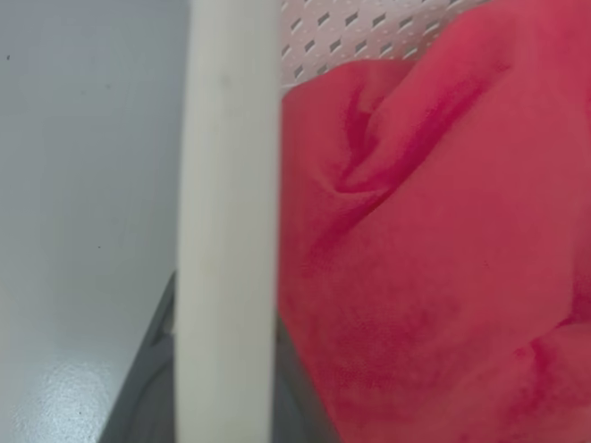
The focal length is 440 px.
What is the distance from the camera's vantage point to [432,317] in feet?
0.464

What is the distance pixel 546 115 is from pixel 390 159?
49 millimetres

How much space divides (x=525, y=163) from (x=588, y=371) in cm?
6.5

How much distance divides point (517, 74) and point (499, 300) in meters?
0.073

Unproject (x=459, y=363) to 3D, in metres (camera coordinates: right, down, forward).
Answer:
(0.049, 0.043, 0.141)

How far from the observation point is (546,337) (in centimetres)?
14.5

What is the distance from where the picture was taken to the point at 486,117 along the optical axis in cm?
14.9

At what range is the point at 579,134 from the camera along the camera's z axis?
0.155 metres

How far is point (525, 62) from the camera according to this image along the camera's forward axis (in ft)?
0.498

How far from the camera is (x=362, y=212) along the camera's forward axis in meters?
0.155

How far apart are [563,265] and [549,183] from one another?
0.084ft

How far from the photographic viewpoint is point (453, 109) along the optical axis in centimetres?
15.8

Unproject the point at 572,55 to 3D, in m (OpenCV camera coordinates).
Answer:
(0.092, -0.056, 0.157)

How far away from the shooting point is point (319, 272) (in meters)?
0.150

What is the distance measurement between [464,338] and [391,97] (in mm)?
82

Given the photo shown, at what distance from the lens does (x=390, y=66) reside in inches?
6.93

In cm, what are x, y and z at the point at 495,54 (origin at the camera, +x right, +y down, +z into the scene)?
(6.6, -5.6, 15.6)
